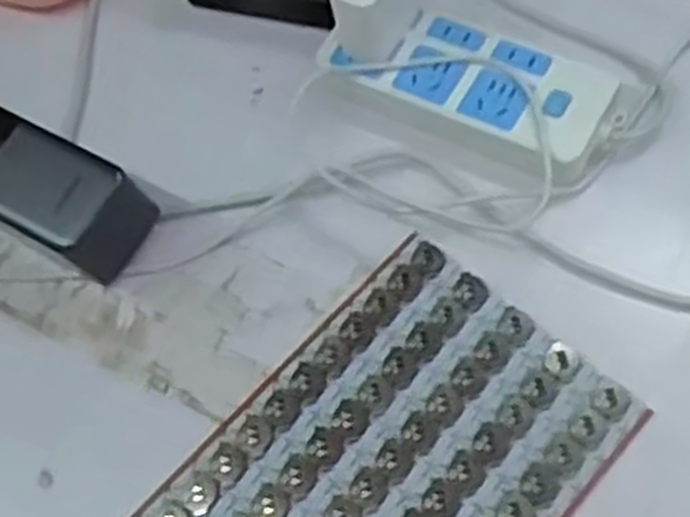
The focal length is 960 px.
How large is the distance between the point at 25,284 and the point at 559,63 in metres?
0.323

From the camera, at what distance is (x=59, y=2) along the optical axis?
0.661 m

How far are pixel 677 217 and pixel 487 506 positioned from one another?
18.7cm

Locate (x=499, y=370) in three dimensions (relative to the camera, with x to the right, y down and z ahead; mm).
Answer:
(78, 56, 482)

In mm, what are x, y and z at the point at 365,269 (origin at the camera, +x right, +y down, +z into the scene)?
(11, 6, 524)

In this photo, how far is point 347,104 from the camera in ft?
1.847

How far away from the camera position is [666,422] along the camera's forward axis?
0.455 metres

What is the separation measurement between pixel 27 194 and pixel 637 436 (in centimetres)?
32.9

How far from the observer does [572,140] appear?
51.0 centimetres

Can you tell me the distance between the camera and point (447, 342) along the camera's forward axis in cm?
49.5

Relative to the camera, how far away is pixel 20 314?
54.0cm

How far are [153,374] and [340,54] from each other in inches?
8.23

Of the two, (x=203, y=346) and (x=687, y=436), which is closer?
(x=687, y=436)

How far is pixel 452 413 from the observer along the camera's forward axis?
1.564ft

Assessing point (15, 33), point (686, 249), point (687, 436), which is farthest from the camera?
point (15, 33)

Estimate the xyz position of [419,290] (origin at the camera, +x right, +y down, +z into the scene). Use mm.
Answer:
(40, 17, 511)

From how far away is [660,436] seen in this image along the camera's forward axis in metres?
0.453

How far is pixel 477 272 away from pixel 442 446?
0.314 ft

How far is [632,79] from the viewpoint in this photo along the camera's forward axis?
21.58 inches

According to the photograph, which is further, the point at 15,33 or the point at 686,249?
the point at 15,33

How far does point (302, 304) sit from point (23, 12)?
0.296 m

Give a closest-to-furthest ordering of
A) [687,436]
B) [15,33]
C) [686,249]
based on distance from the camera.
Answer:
1. [687,436]
2. [686,249]
3. [15,33]
